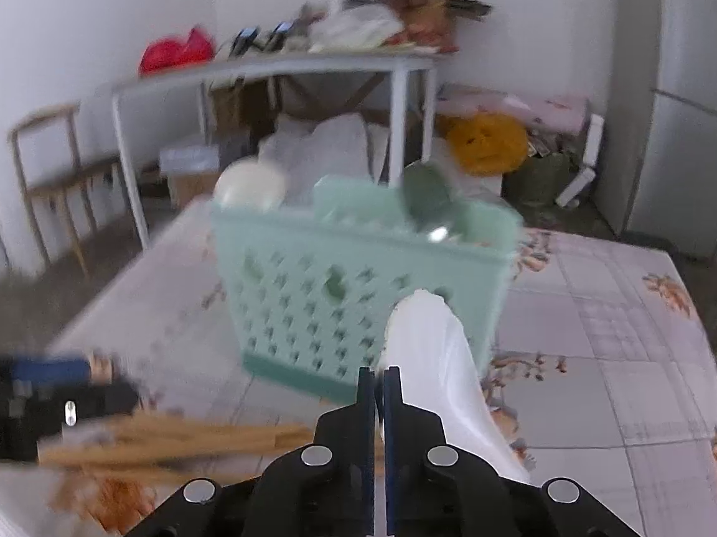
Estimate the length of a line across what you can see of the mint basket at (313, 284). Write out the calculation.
True size ≈ 15.2 cm
Edge pixels: (333, 400), (373, 182)
Size in pixels = sqrt((373 - 333)^2 + (400 - 182)^2) = 222 px
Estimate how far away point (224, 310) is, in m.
0.348
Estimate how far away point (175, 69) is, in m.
0.940
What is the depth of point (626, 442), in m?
0.227
